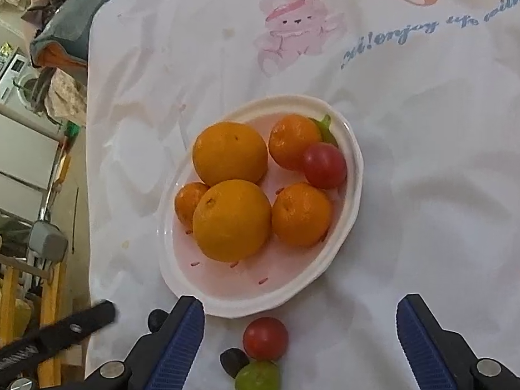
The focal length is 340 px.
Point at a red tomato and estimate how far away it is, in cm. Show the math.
Location: (265, 338)
Opposite edges: (242, 337), (289, 340)
Size in pixels = √((289 - 242)² + (340 - 337)²) = 47 px
True size ≈ 3.2 cm
Depth = focal length · true size / size in pixels = 340 · 3.2 / 47 = 23.1 cm
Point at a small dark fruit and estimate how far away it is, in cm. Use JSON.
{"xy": [232, 361], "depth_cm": 23.3}
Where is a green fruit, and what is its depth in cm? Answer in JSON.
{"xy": [258, 383], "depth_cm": 20.9}
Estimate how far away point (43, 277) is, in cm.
121.4
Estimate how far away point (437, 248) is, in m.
0.20
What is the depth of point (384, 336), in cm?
19.1
